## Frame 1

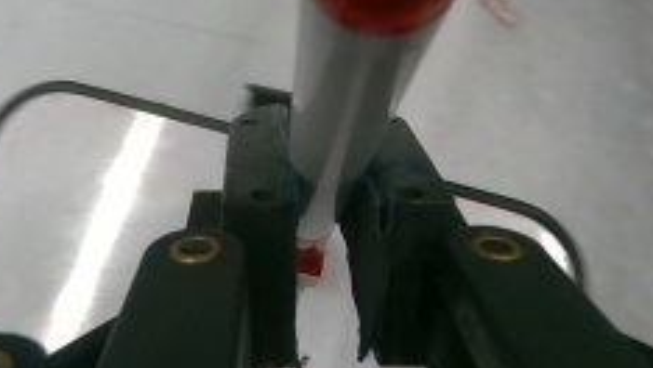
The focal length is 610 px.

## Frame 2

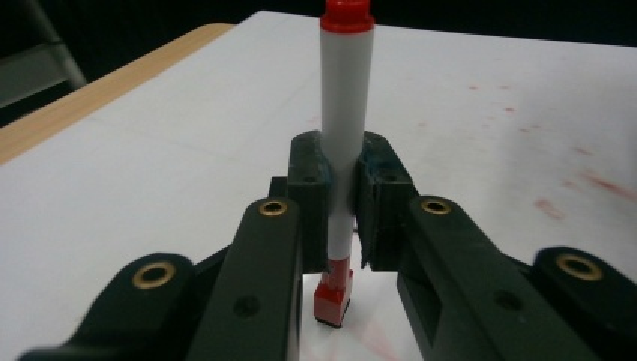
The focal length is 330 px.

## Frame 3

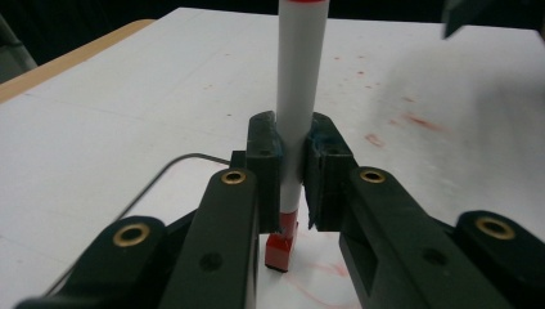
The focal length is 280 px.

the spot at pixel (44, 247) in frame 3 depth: 15.5cm
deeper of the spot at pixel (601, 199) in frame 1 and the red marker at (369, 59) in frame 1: the spot at pixel (601, 199) in frame 1
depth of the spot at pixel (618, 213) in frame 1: 16.5cm
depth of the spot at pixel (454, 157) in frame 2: 21.7cm
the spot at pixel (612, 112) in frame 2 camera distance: 24.6cm
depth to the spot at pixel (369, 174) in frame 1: 9.1cm
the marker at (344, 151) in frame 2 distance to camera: 9.0cm
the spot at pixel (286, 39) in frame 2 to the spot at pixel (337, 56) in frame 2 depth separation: 30.5cm
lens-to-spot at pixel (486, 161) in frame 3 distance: 18.4cm
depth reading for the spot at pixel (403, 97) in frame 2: 27.7cm
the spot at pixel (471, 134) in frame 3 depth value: 20.4cm
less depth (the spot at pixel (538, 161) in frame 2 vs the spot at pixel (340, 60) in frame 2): the spot at pixel (340, 60) in frame 2
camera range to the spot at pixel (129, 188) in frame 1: 15.8cm
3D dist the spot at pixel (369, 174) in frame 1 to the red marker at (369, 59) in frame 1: 3.4cm
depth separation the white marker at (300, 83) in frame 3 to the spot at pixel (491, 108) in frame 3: 14.4cm
